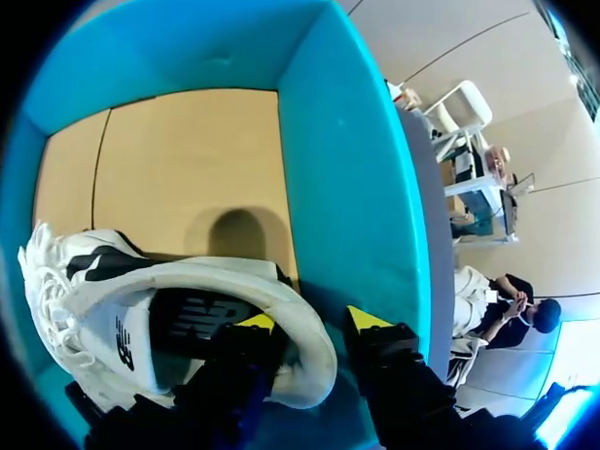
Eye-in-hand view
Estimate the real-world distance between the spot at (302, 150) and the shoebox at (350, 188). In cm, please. 7.0
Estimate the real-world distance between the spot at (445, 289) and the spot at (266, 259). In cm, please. 32.6
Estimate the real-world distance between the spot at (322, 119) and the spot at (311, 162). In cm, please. 3.5
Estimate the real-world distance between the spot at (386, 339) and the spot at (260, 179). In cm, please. 17.0
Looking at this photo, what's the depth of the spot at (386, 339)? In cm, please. 6.7
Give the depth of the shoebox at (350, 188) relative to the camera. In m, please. 0.110
